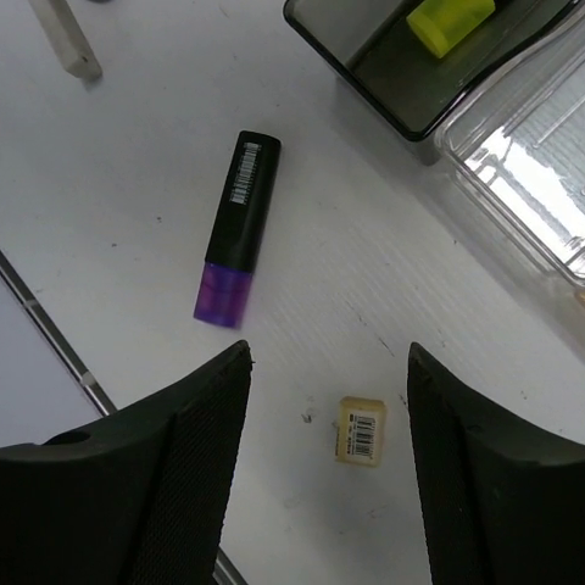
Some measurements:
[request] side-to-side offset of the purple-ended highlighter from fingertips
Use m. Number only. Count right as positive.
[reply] -0.052
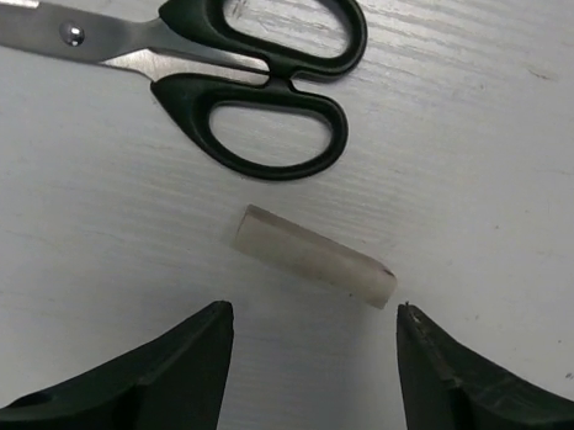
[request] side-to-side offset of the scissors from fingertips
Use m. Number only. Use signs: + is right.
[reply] -0.019
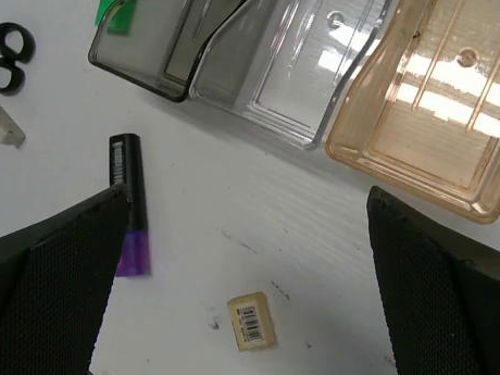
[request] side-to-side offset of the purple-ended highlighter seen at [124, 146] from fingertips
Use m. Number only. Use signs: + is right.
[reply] -0.100
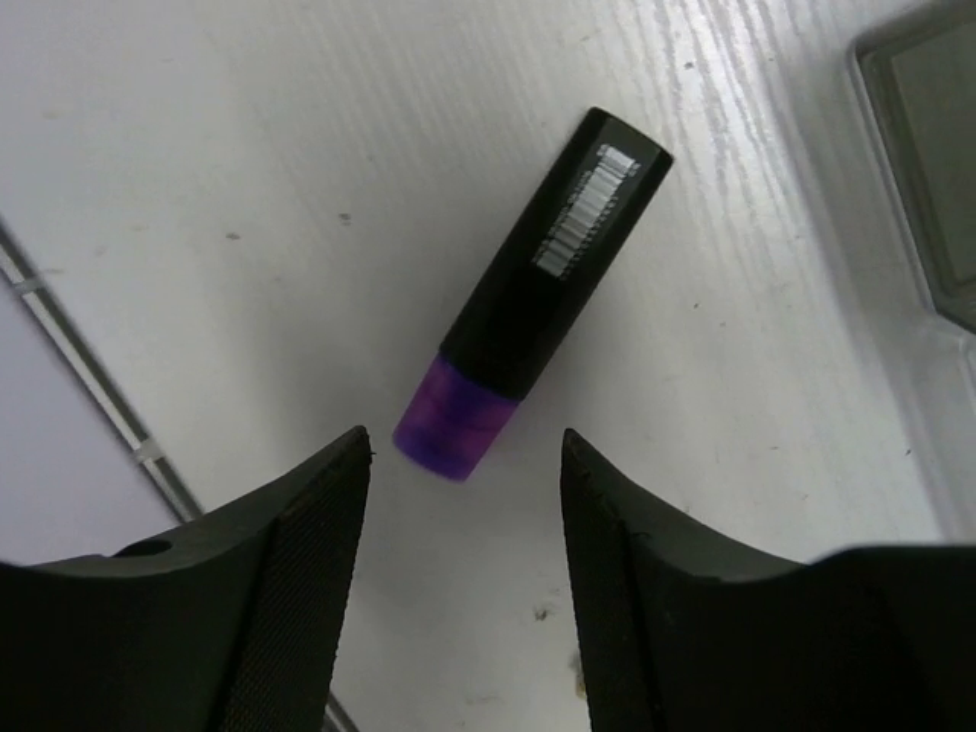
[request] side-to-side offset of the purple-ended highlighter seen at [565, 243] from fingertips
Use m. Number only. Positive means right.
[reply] +0.025
